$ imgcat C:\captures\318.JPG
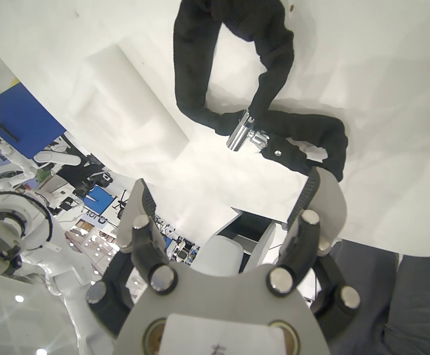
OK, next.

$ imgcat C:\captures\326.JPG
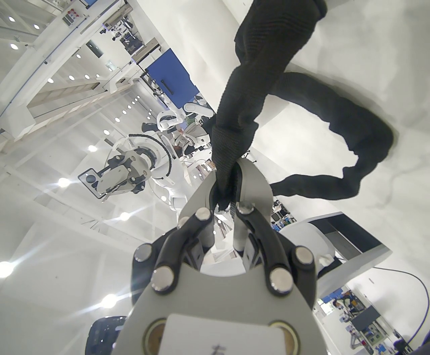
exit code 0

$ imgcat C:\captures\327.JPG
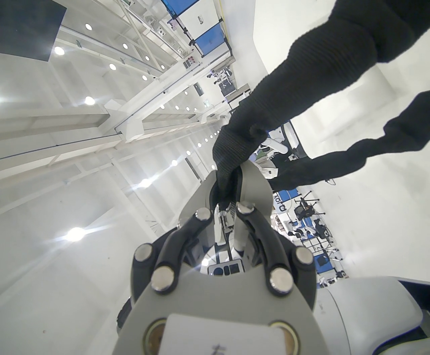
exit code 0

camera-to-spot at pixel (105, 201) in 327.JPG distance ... 437.5 cm
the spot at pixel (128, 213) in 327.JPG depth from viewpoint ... 475.2 cm
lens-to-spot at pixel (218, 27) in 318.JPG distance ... 13.0 cm
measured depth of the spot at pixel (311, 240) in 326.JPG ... 54.1 cm
